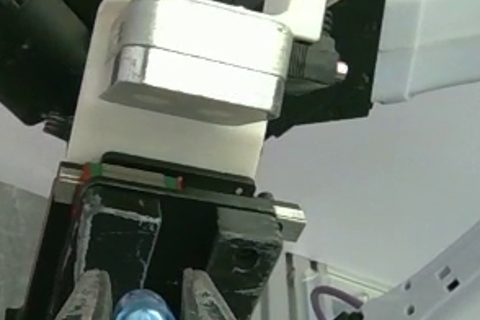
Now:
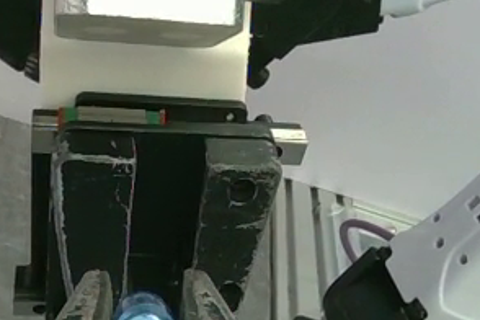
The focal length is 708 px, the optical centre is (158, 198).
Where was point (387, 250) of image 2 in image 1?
[359, 315]
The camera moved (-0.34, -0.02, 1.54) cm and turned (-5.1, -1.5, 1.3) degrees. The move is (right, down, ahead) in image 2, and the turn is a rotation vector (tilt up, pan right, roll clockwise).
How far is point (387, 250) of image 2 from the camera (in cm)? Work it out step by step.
Same point in image 1: (359, 315)
Lens distortion: small
With the camera's turn undone = (359, 315) rotated by (5.1, 1.5, -1.3) degrees = (379, 247)
Shift in x = 379 - 387 = -8 px, too small to triangulate
Depth by eye ≈ 44.8 cm
